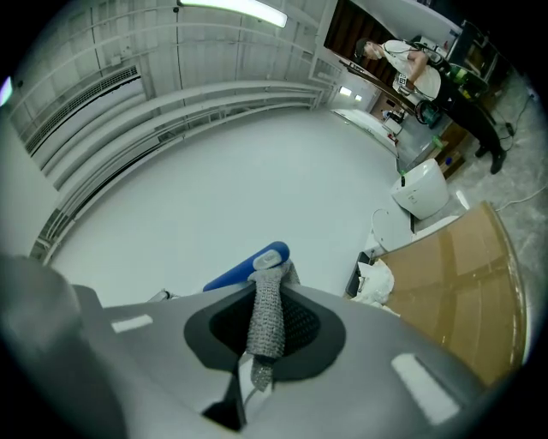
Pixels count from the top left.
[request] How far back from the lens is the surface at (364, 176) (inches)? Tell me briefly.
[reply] In this image, the depth of the surface at (364, 176) is roughly 50.4 inches.
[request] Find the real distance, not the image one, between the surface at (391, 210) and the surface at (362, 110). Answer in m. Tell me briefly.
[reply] The surface at (391, 210) and the surface at (362, 110) sit about 5.557 metres from each other.
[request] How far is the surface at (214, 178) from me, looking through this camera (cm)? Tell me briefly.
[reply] The distance from the camera to the surface at (214, 178) is 91.8 centimetres.
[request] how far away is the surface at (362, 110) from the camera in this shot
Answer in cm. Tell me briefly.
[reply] The surface at (362, 110) appears at a camera distance of 373.5 centimetres.
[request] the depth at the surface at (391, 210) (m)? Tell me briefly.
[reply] From the lens, the surface at (391, 210) is about 1.086 metres away.
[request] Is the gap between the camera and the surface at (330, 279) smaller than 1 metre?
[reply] yes
